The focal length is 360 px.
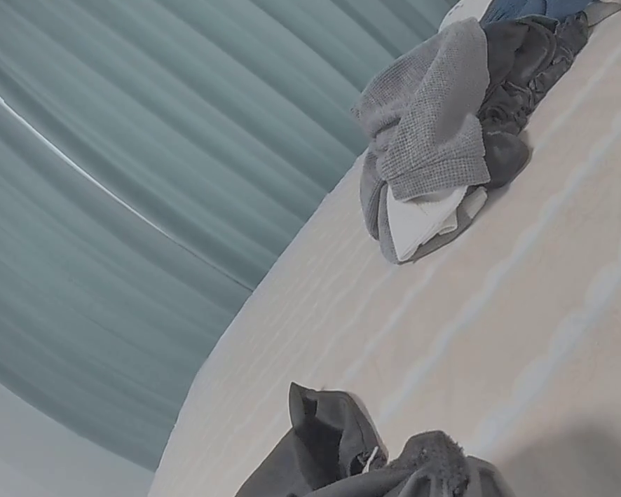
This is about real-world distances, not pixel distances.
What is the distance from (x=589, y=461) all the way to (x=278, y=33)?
5.295 feet

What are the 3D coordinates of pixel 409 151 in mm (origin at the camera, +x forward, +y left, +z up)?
(271, -73, 76)

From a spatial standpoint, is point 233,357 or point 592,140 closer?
point 592,140

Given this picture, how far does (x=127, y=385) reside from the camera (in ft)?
6.65

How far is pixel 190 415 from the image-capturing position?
1.07 meters

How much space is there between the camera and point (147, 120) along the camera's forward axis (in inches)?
60.52

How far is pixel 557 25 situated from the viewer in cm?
30.1

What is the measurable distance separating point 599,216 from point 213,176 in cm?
158.5

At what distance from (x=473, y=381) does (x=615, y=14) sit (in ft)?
1.45

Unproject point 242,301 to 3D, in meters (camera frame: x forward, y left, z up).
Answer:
(1.792, 0.328, -0.244)

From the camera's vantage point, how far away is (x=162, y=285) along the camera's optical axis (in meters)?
1.79

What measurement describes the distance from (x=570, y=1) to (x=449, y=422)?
437 millimetres

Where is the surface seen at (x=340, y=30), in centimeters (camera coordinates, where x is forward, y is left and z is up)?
(137.1, -6.8, 86.9)

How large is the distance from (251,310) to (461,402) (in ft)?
3.33

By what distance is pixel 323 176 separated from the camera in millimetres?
1573

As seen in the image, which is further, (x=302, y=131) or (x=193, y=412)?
(x=302, y=131)

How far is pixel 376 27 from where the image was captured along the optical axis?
1359 mm

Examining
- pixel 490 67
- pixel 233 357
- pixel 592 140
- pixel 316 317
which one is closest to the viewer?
pixel 592 140

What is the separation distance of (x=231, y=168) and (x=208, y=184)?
12.2cm

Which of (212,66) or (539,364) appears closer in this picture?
(539,364)

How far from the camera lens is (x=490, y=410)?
149mm

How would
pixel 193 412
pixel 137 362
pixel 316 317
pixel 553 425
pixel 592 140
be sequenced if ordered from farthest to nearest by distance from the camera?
pixel 137 362 → pixel 193 412 → pixel 316 317 → pixel 592 140 → pixel 553 425

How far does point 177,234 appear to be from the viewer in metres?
1.70
